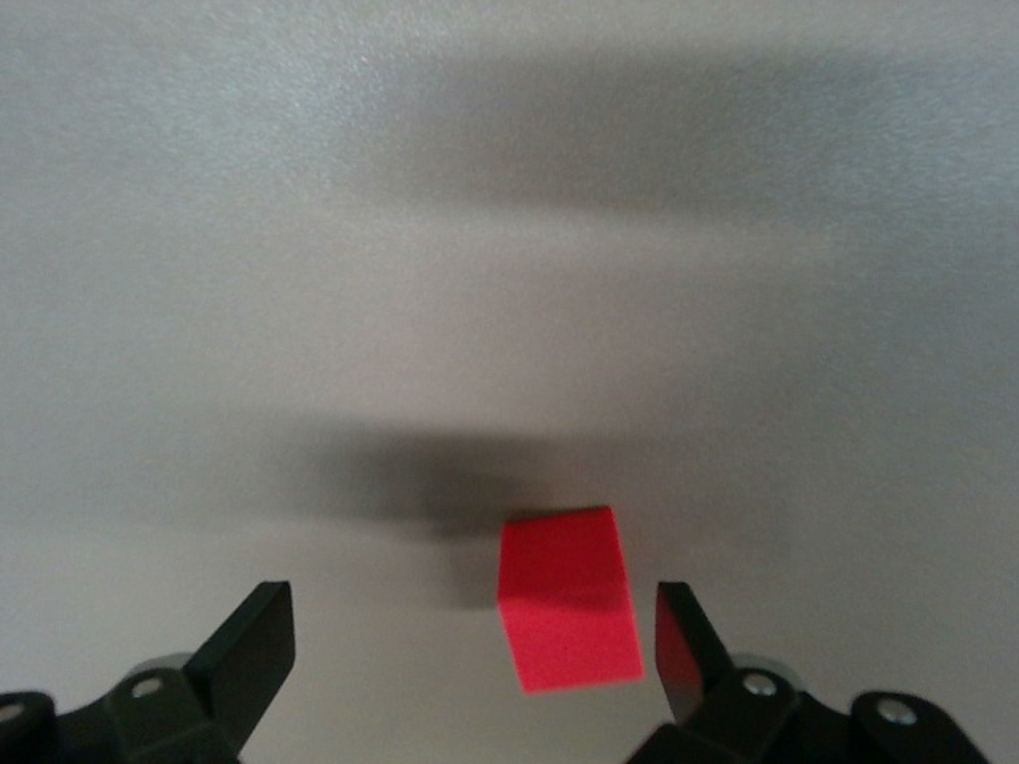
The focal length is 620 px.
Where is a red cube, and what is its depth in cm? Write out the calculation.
Pixel: (570, 599)
Opposite edges: (550, 515), (580, 687)
Span in the image = sqrt((580 - 550)**2 + (687 - 515)**2) = 175 px
Actual span ~ 4.8 cm
Distance from the camera = focal length * actual span / span in the image = 620 * 4.8 / 175 = 17.0 cm
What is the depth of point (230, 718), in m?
0.117
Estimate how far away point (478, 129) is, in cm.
14.9
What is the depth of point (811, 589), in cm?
19.7
